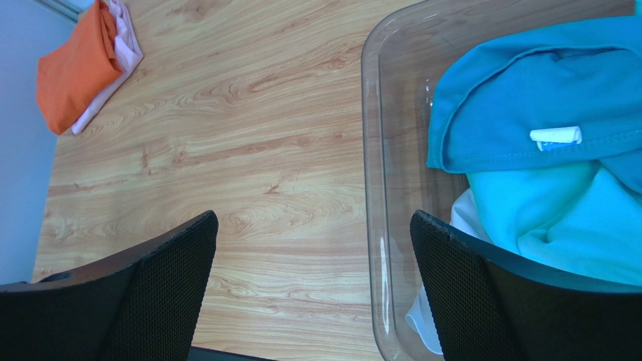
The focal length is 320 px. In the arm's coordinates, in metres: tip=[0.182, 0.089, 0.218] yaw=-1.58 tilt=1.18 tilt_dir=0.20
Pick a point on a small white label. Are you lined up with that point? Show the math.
Small white label: pixel (555, 135)
Spot straight below the gripper: (389, 235)
Gap right in the image ≈ 0.119 m
Gap up in the image ≈ 0.061 m
Image right, in the arm's axes = (cos(yaw), sin(yaw)) = (cos(-1.58), sin(-1.58)) = (-0.009, -1.000)
Image up, in the arm's axes = (-sin(yaw), cos(yaw)) = (1.000, -0.009)
Move = gap right * image right + gap up * image up = 0.119 * (-0.009, -1.000) + 0.061 * (1.000, -0.009) = (0.060, -0.120) m
Goal = tip + move = (0.182, 0.089) + (0.060, -0.120) = (0.242, -0.031) m
Length of the move = sqrt(0.060^2 + (-0.120)^2) = 0.134 m
Lined up (within 0.02 m)? 0.134 >= 0.02, so no
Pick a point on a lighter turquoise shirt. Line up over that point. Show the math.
Lighter turquoise shirt: pixel (557, 225)
Spot straight below the gripper: (389, 235)
Gap right in the image ≈ 0.114 m
Gap up in the image ≈ 0.001 m
Image right, in the arm's axes = (cos(yaw), sin(yaw)) = (cos(-1.58), sin(-1.58)) = (-0.009, -1.000)
Image up, in the arm's axes = (-sin(yaw), cos(yaw)) = (1.000, -0.009)
Move = gap right * image right + gap up * image up = 0.114 * (-0.009, -1.000) + 0.001 * (1.000, -0.009) = (0.000, -0.114) m
Goal = tip + move = (0.182, 0.089) + (0.000, -0.114) = (0.182, -0.025) m
Length of the move = sqrt(0.000^2 + (-0.114)^2) = 0.114 m
Lined up to begin with (within 0.02 m)? 0.114 >= 0.02, so no
